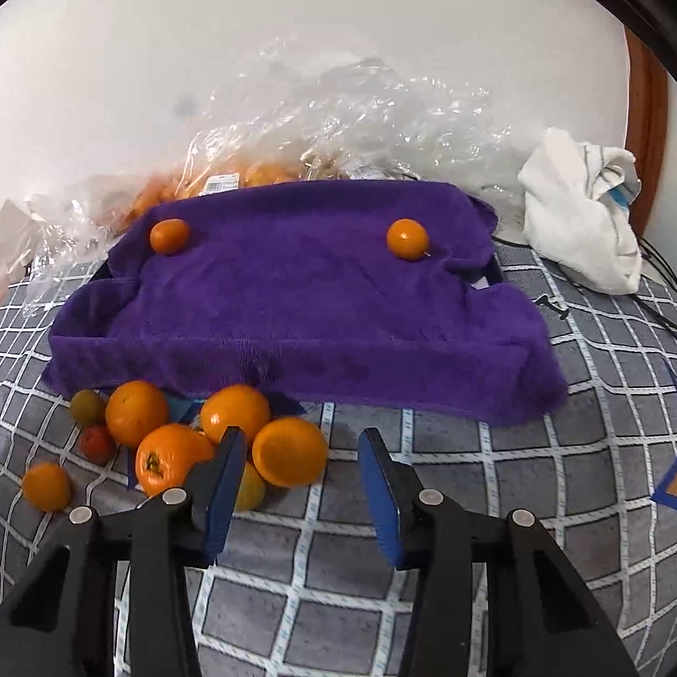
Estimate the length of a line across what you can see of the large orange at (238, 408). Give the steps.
True span ≈ 3.3 cm
Edge pixels: (213, 440), (255, 389)
Span in pixels = √((255 − 213)² + (440 − 389)²) = 66 px
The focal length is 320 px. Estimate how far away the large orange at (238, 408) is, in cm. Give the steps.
Depth = focal length × true span / span in pixels = 320 × 3.3 / 66 = 16.0 cm
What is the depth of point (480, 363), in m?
0.14
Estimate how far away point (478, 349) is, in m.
0.14
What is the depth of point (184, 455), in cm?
13.2
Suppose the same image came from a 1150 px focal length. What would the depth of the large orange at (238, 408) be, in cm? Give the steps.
Depth = focal length × true span / span in pixels = 1150 × 3.3 / 66 = 57.5 cm
